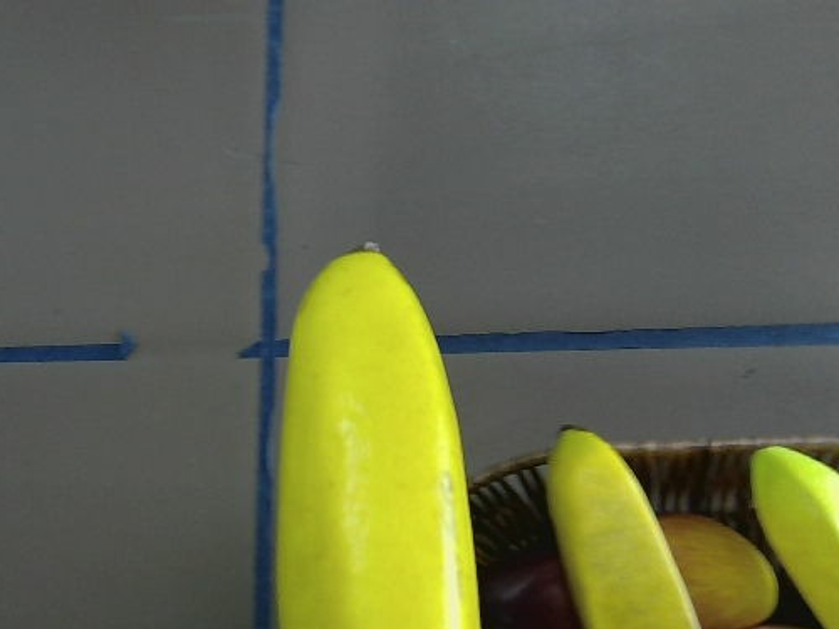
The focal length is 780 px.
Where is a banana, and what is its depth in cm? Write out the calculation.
Position in the image: (376, 562)
Edge pixels: (278, 534), (469, 522)
Size in the image = sqrt((469 - 278)**2 + (534 - 522)**2) = 191 px
Actual size ~ 3.6 cm
Depth = focal length * actual size / size in the image = 780 * 3.6 / 191 = 14.7 cm
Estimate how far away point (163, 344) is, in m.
0.462
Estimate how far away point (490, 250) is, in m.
0.407
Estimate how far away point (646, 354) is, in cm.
38.0
